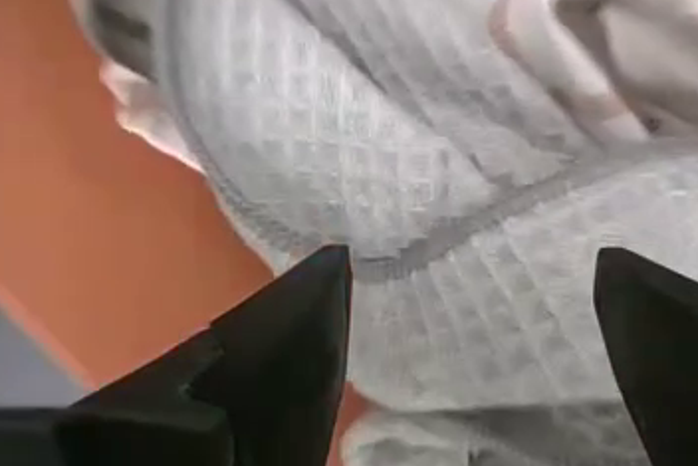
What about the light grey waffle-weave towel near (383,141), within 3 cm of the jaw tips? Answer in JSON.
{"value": false}
